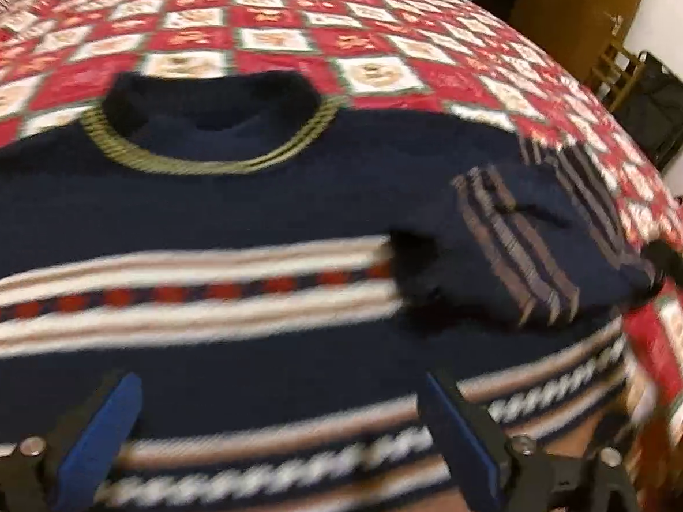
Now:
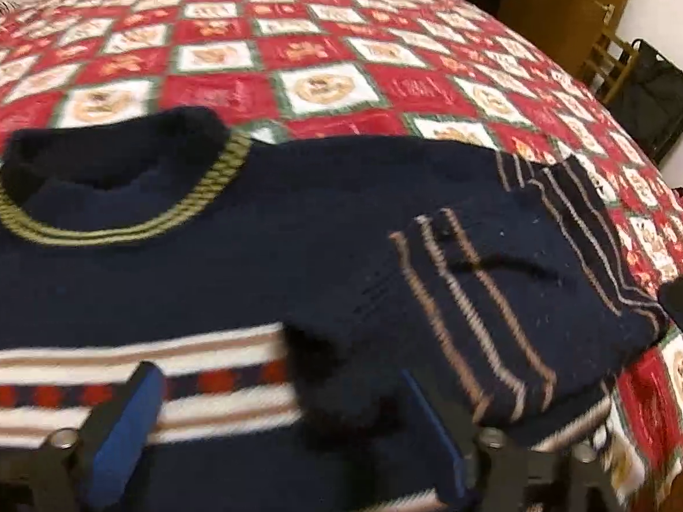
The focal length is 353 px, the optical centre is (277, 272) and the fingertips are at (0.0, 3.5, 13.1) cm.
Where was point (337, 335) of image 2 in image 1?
[437, 234]
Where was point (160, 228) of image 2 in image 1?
[266, 163]
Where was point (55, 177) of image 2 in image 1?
[160, 115]
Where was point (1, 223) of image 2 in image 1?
[101, 151]
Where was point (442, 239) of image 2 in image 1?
[489, 187]
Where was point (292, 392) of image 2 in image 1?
[395, 286]
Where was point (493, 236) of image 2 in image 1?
[525, 191]
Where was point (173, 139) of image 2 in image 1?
[276, 95]
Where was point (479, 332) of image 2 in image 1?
[520, 256]
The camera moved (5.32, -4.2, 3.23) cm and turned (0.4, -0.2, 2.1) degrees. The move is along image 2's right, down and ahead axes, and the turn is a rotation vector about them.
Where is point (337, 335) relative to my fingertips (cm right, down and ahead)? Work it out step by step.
Same point in image 1: (437, 234)
Lens distortion: small
Without the rotation = (437, 234) rotated by (-0.4, 0.2, -2.1) degrees = (437, 231)
Shift in y = 231 - 335 = -104 px
Pixels from centre = 231 - 272 = -41 px
Depth = (focal length * move down - pixels from centre * move ahead) / shift = (353 * (-4.2) - (-41) * 3.23) / (-104) = (-1482.6 - (-132.43)) / (-104) = -1350.17 / (-104) = 13.0 cm
Right of the camera = (x - centre x) * depth / focal length = (337 - 277) * 13.0 / 353 = 2.2 cm
Down from the camera = (y - centre y) * depth / focal length = (335 - 272) * 13.0 / 353 = 2.3 cm
Offset = (right, down, depth) - fingertips = (2.2, 2.3, 13.0) - (0.0, 3.5, 13.1) = (2.2, -1.2, -0.1) cm
Between the fingers? maybe
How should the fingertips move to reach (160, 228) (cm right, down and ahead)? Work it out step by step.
Same point in image 1: (266, 163)
Lens distortion: small
Without the rotation = (266, 163) rotated by (-0.4, 0.2, -2.1) degrees = (263, 166)
Shift in x = 263 - 160 = 103 px
Pixels from centre = 263 - 277 = -14 px
Depth = (focal length * move right - pixels from centre * move ahead) / shift = (353 * 5.32 - (-14) * 3.23) / 103 = (1877.96 - (-45.22)) / 103 = 1923.18 / 103 = 18.7 cm
Right of the camera: about -6.5 cm
Down from the camera: about -2.5 cm
Offset = (right, down, depth) - fingertips = (-6.5, -2.5, 18.7) - (0.0, 3.5, 13.1) = (-6.5, -6.0, 5.6) cm
Between the fingers? no
